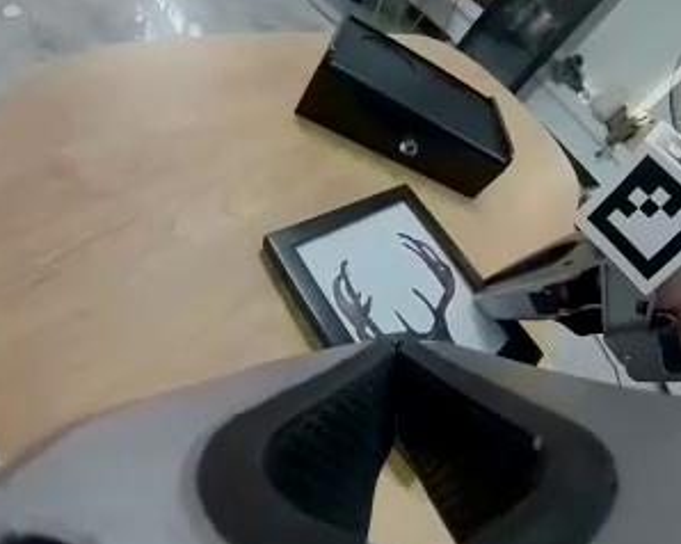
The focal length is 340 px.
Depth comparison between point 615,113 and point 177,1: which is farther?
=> point 615,113
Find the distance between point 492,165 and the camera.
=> 357 mm
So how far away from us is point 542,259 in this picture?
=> 256 mm
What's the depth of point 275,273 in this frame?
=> 255 mm
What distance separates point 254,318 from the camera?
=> 236 mm
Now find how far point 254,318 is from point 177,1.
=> 1414 mm
